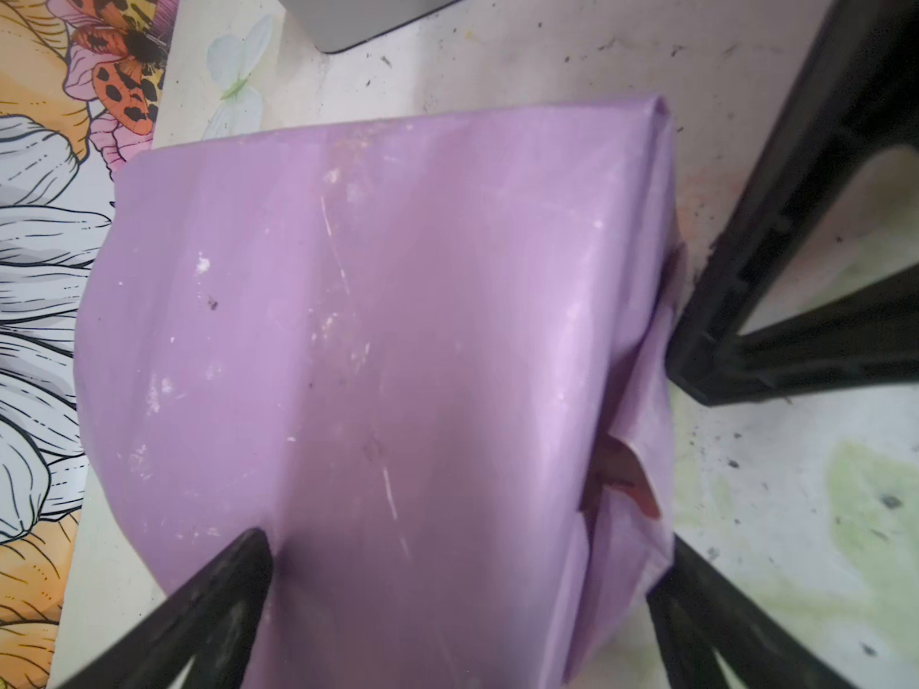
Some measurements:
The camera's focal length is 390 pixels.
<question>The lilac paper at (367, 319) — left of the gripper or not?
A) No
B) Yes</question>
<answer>B</answer>
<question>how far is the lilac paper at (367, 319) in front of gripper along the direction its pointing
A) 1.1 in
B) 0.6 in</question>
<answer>B</answer>
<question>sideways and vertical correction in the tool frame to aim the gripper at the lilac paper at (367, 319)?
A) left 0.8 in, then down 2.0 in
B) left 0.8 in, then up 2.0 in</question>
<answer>B</answer>
